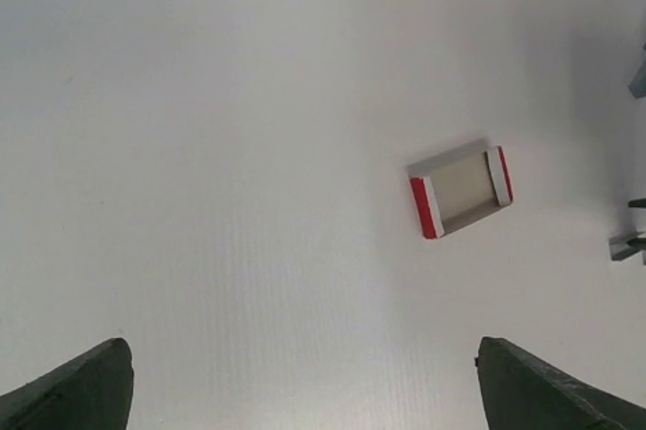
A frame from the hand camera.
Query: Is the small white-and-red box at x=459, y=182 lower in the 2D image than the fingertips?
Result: no
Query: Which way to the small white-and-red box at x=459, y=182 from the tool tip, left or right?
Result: right
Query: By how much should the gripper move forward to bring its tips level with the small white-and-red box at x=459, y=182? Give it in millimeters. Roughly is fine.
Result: 194 millimeters
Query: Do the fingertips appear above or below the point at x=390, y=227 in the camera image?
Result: below
